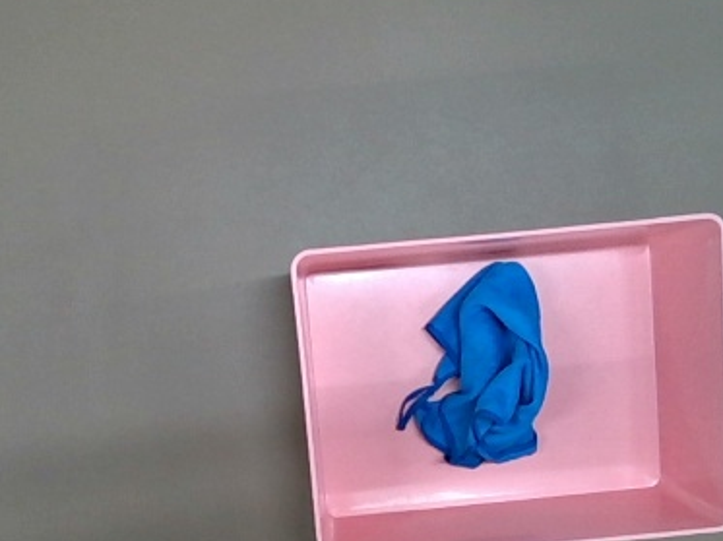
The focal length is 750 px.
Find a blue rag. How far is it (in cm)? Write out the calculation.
Position in the image: (489, 367)
Edges: (462, 466), (496, 262)
Size in pixels = sqrt((496 - 462)**2 + (466 - 262)**2) = 207 px
Real size ~ 17.4 cm
Distance = focal length * real size / size in pixels = 750 * 17.4 / 207 = 63.0 cm
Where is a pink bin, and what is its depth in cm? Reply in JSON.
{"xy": [700, 381], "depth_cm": 59.2}
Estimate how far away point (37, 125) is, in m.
0.63
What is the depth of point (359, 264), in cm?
63.3
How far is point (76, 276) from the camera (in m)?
0.64
